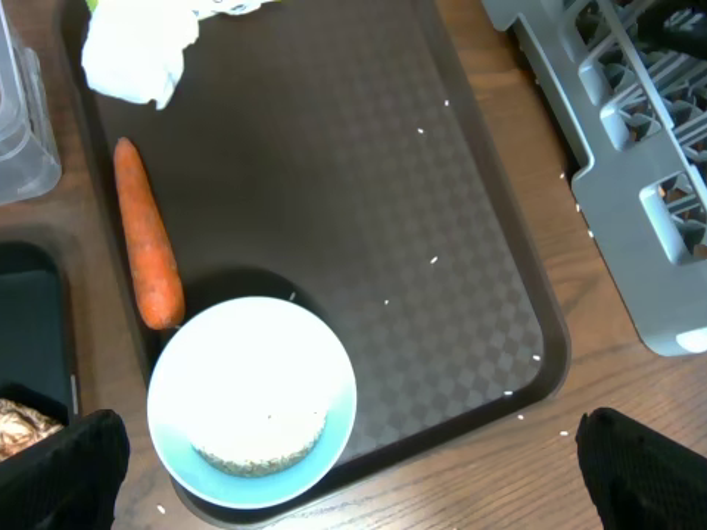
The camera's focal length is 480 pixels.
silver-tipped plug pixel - Can't see any silver-tipped plug.
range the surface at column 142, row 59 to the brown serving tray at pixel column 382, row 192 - 19.8 centimetres.
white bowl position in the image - column 254, row 401
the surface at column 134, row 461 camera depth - 30.2 centimetres.
